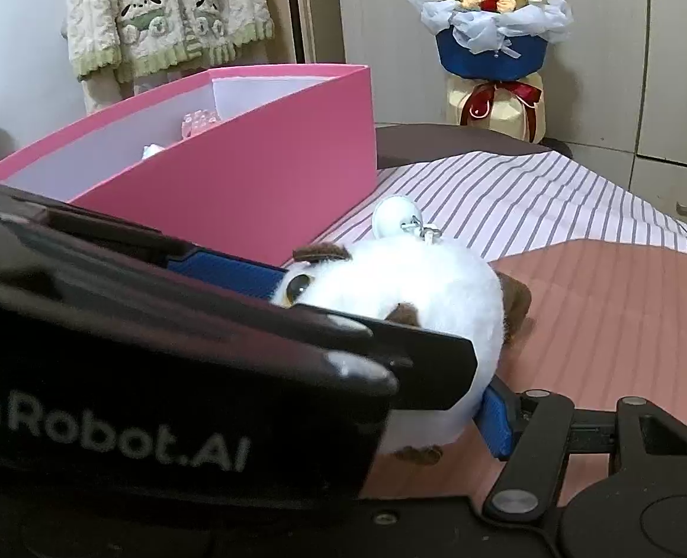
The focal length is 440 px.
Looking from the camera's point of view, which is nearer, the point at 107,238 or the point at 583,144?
the point at 107,238

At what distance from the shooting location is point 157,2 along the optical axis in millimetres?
829

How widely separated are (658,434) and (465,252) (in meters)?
0.07

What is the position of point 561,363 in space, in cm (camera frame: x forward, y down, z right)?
(20.1, 4.3, 11.0)

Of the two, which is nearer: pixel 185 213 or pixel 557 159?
pixel 185 213

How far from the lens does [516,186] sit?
14.15 inches

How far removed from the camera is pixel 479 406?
11.6cm

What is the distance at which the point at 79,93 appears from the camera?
4.260 ft

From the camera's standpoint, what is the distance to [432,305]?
0.351 ft

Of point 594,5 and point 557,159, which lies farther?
point 594,5

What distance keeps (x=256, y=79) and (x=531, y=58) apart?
19.08 inches

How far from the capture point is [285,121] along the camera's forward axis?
0.26 meters

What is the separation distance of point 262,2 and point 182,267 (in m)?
1.15

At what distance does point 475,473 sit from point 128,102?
0.40m

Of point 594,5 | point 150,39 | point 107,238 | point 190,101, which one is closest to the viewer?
point 107,238

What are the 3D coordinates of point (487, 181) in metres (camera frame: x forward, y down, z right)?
(0.360, -0.085, 0.123)

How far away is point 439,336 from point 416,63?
3.207ft

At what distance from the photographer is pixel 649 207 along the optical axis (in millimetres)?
383

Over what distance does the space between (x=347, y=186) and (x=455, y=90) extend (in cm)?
52.6

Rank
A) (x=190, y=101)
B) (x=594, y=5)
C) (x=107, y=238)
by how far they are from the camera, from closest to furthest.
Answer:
(x=107, y=238)
(x=190, y=101)
(x=594, y=5)

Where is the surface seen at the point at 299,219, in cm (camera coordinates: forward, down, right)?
(30.0, -4.1, -3.0)

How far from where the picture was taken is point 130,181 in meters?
0.18

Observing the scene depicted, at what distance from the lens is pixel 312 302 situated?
112mm
